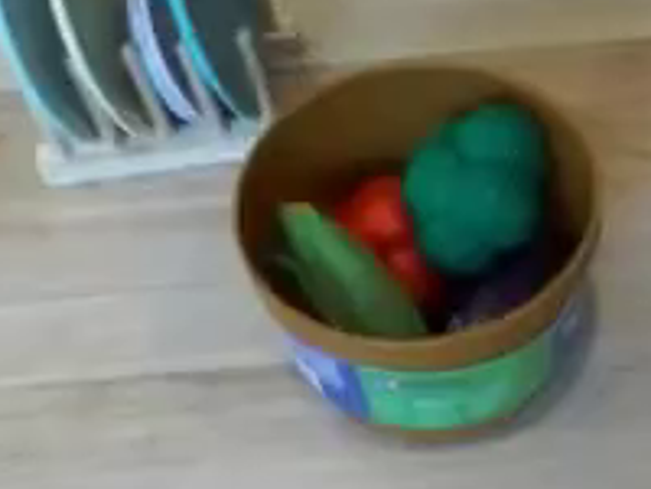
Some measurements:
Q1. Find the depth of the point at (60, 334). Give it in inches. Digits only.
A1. 22.1

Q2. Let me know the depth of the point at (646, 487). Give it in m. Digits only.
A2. 0.462

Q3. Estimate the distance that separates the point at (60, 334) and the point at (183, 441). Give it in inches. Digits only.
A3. 3.4

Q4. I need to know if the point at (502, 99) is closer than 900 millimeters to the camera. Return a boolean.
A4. true

